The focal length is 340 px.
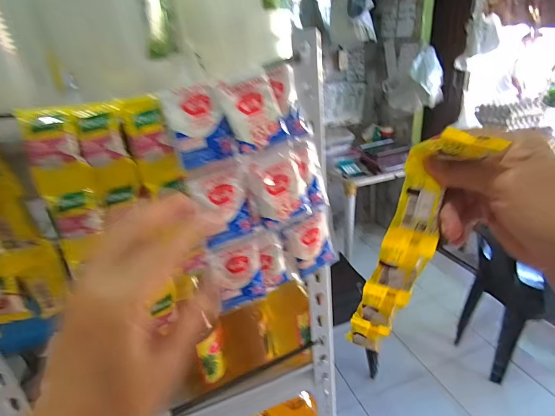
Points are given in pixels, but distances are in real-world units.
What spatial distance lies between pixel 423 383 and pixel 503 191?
1747 millimetres

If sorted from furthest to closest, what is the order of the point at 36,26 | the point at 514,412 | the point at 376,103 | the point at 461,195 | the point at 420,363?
the point at 376,103
the point at 420,363
the point at 514,412
the point at 36,26
the point at 461,195

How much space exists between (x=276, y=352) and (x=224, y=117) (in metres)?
0.362

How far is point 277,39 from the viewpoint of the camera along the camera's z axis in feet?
1.149

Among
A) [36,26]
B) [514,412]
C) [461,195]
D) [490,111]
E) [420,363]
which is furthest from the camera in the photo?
[490,111]

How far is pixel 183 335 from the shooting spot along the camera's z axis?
196 millimetres

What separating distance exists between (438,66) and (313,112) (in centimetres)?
203.1

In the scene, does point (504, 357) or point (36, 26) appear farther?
point (504, 357)

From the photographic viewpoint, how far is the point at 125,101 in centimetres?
28.1

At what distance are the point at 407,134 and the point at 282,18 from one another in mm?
2117

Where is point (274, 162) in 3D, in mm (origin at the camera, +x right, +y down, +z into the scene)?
(-3, -45, 336)

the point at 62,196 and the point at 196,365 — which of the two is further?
the point at 196,365

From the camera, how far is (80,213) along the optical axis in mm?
282

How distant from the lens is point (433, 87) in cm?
205.6

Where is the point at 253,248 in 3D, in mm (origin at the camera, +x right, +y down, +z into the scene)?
(-26, 43, 356)

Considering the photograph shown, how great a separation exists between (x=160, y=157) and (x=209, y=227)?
0.252 feet

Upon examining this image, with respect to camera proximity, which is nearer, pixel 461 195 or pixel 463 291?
pixel 461 195

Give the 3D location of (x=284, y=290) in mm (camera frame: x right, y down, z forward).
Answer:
(10, 116, 475)

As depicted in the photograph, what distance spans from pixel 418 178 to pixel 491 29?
2.148m

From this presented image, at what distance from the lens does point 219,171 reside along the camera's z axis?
314 mm

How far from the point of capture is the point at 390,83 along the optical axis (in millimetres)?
2155

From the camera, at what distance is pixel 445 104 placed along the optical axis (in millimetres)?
2134

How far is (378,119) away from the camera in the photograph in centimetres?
253.8
